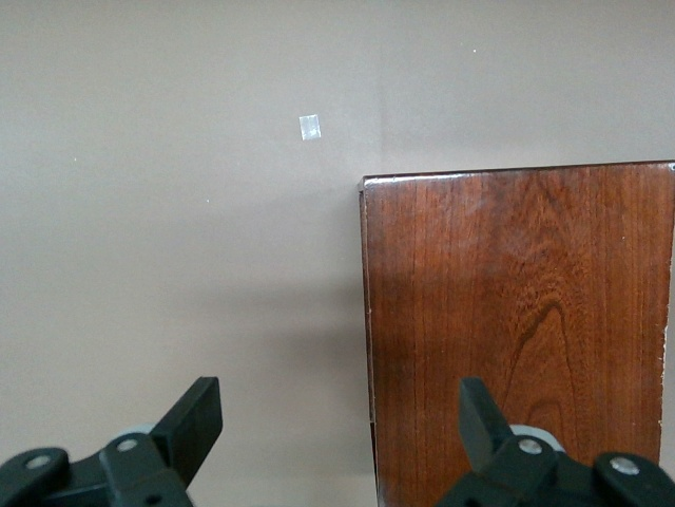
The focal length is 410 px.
Q: Estimate the extra distance from the camera to the spot at pixel (369,485) compared with the spot at pixel (542,374).
A: Taking the spot at pixel (542,374) as the reference, the spot at pixel (369,485) is farther away by 241 millimetres.
Q: How far back from the lens is the box lid near (518,327)?
A: Seen from the camera, the box lid near (518,327) lies at a depth of 349 millimetres.
Q: Which one is more distant from the lens: the spot at pixel (348,79) or the spot at pixel (513,446)?
A: Checking the spot at pixel (348,79) against the spot at pixel (513,446), the farther from the camera turns out to be the spot at pixel (348,79).
Q: How far away from the viewer does the spot at pixel (319,414) sit?
A: Relative to the camera, the spot at pixel (319,414) sits at a depth of 584 millimetres.
